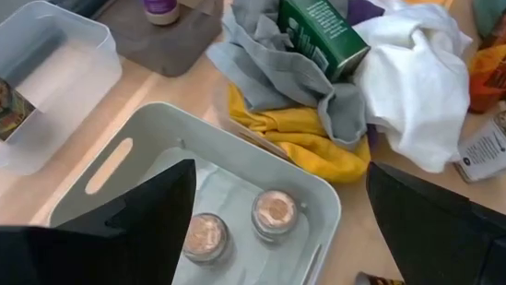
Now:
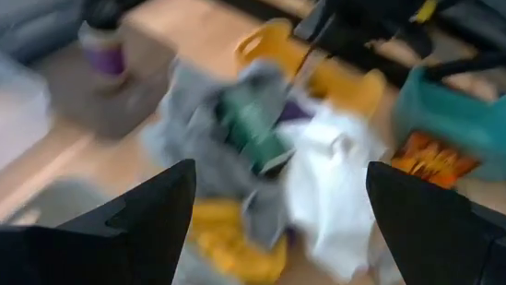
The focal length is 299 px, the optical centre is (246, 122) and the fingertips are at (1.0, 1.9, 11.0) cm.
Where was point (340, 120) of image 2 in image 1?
[416, 9]
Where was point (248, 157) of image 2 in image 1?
[320, 60]
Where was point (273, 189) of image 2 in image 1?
[350, 88]
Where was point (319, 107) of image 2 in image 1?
[389, 0]
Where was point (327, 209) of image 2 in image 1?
[411, 102]
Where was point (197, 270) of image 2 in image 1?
[282, 173]
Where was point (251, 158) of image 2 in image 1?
[323, 60]
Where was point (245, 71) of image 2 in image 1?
out of view
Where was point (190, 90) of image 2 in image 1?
[249, 1]
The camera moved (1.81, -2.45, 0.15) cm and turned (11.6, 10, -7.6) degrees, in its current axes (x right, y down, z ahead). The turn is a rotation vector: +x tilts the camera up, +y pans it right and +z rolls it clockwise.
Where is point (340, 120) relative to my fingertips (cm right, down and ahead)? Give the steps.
Match in image 1: (416, 9)
Lens distortion: small
With the camera's turn undone = (416, 9) rotated by (-11.6, -10, 7.6) degrees = (355, 97)
Disparity in y = 97 - 120 = -23 px
Pixels from centre = 97 - 122 = -25 px
Depth = (focal length × move down - pixels from centre × move ahead) / disparity = (299 × (-2.45) - (-25) × 0.15) / (-23) = (-732.55 - (-3.75)) / (-23) = -728.8 / (-23) = 31.7 cm
Right of the camera = (x - centre x) × depth / focal length = (340 - 246) × 31.7 / 299 = 10.0 cm
Down from the camera = (y - centre y) × depth / focal length = (120 - 122) × 31.7 / 299 = -0.2 cm
From the fingertips = (right, down, depth) - fingertips = (10.0, -0.2, 31.7) - (1.0, 1.9, 11.0) = (9.0, -2.1, 20.7) cm
Between the fingers? no
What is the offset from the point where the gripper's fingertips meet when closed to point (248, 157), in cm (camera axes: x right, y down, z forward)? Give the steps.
Match in image 1: (320, 60)
Lens distortion: small
With the camera's turn undone = (320, 60) rotated by (-11.6, -10, 7.6) degrees = (269, 129)
Disparity in y = 129 - 157 = -28 px
Pixels from centre = 129 - 122 = 7 px
Depth = (focal length × move down - pixels from centre × move ahead) / disparity = (299 × (-2.45) - 7 × 0.15) / (-28) = (-732.55 - 1.05) / (-28) = -733.6 / (-28) = 26.2 cm
Right of the camera = (x - centre x) × depth / focal length = (248 - 246) × 26.2 / 299 = 0.2 cm
Down from the camera = (y - centre y) × depth / focal length = (157 - 122) × 26.2 / 299 = 3.1 cm
From the fingertips = (right, down, depth) - fingertips = (0.2, 3.1, 26.2) - (1.0, 1.9, 11.0) = (-0.8, 1.2, 15.2) cm
Between the fingers? no
